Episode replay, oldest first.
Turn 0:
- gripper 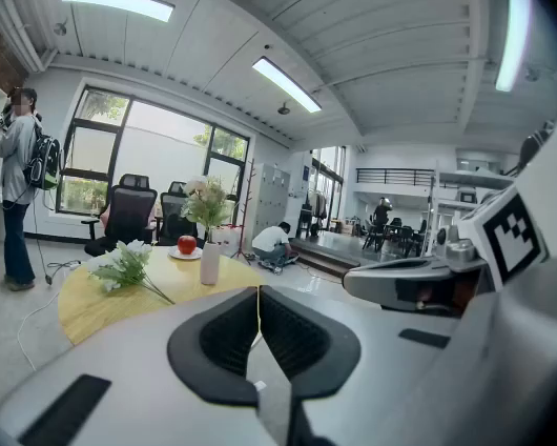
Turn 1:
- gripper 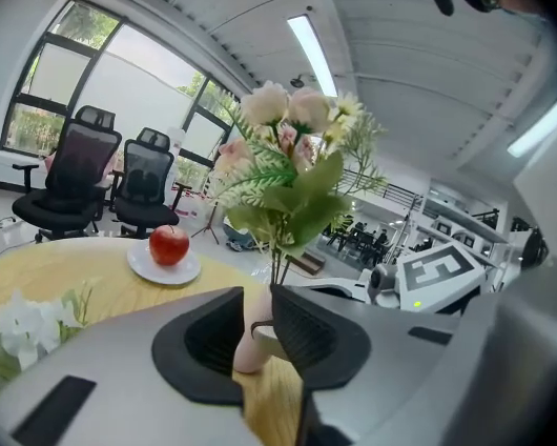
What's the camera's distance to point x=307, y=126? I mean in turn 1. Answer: Estimated at 11 cm.
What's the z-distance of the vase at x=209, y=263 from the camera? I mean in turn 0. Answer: Approximately 42 cm.
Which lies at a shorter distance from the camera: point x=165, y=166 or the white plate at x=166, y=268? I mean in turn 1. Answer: The closer one is the white plate at x=166, y=268.
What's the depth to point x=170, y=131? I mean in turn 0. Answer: About 222 cm from the camera.
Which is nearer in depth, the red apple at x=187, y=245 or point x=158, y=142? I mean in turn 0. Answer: The red apple at x=187, y=245 is closer to the camera.
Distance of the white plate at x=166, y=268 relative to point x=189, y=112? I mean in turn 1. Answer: Around 285 cm, point to point.
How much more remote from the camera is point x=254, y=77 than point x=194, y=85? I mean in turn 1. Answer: That's about 39 cm.
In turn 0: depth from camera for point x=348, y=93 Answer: Looks like 190 cm.
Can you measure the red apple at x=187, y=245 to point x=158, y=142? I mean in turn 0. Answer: I'd say 275 cm.
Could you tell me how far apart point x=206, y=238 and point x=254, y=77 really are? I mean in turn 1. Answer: Estimated: 298 cm.
